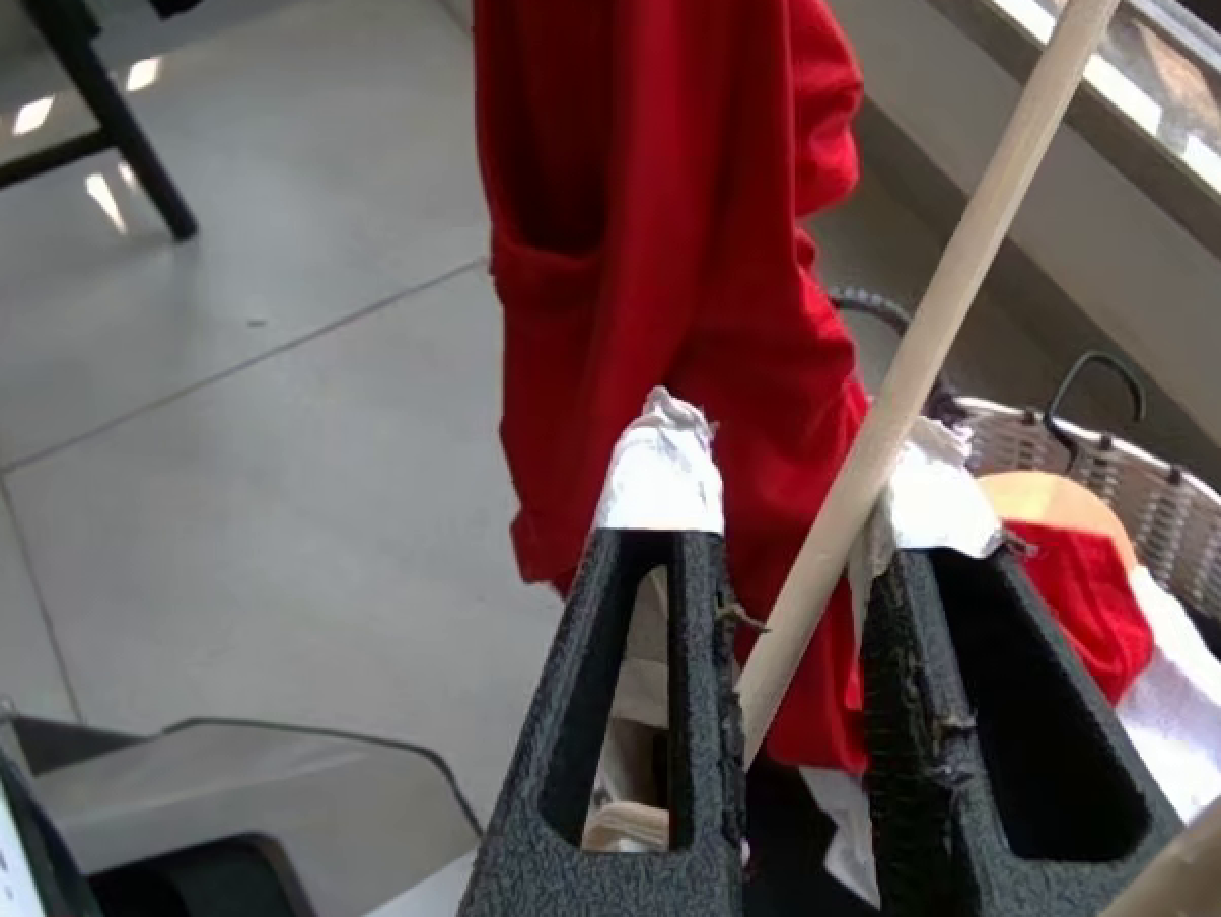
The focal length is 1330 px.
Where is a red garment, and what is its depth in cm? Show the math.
Pixel: (1080, 575)
Endpoints: (1052, 528), (1141, 671)
Apparent size = sqrt((1141 - 1052)^2 + (671 - 528)^2) = 168 px
Physical size: about 8.1 cm
Distance from the camera = focal length * physical size / apparent size = 1330 * 8.1 / 168 = 64.1 cm
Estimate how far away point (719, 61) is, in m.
0.439
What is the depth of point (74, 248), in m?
1.336
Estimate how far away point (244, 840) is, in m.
0.700
